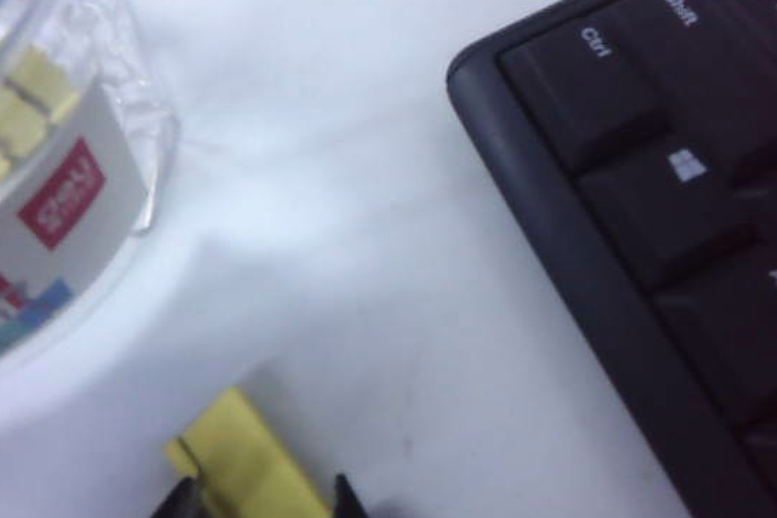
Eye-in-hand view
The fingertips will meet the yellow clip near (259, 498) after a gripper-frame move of 2 mm to the left, 6 mm down and 2 mm forward.
